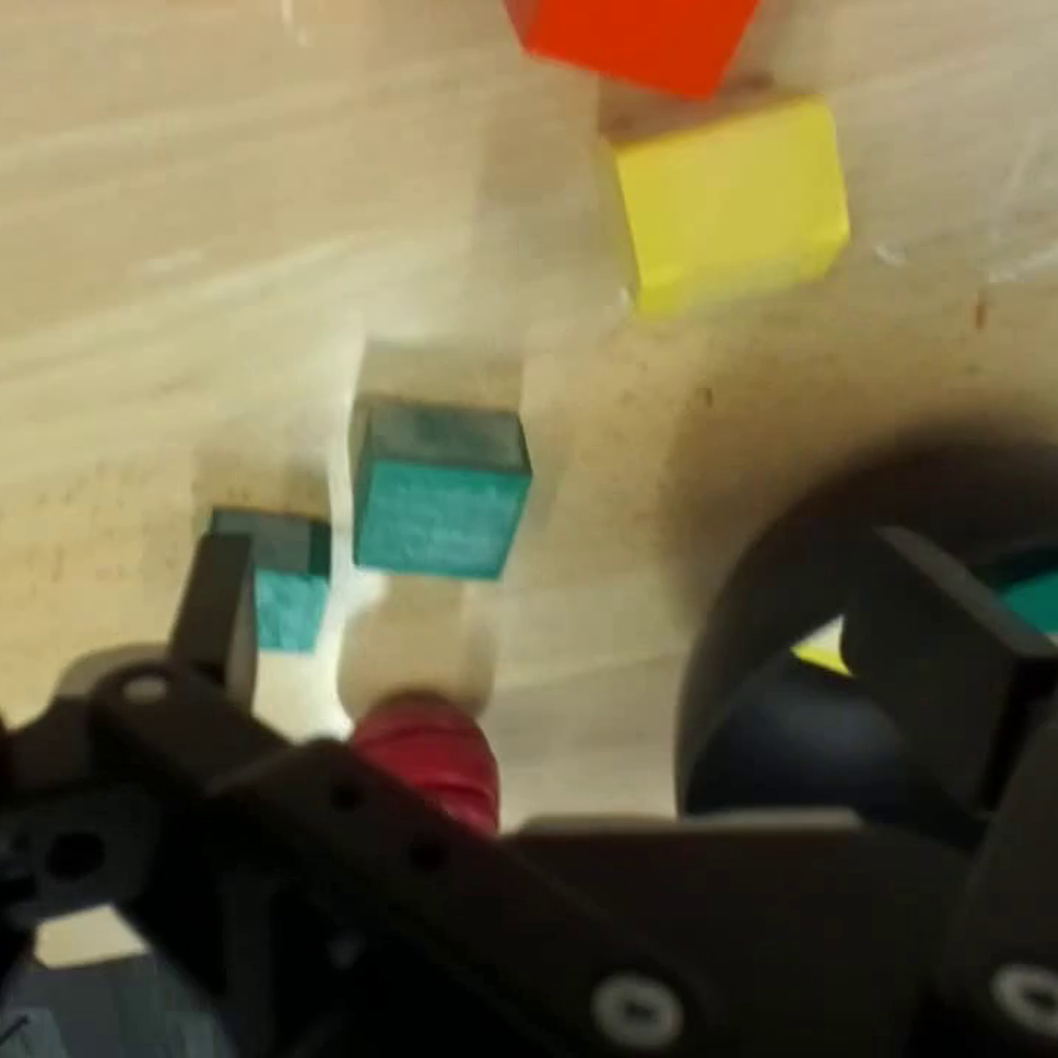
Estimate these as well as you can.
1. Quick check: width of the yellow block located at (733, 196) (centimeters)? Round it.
4 centimeters
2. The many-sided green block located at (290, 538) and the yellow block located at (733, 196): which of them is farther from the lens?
The many-sided green block
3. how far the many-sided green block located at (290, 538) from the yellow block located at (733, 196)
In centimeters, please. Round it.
14 centimeters
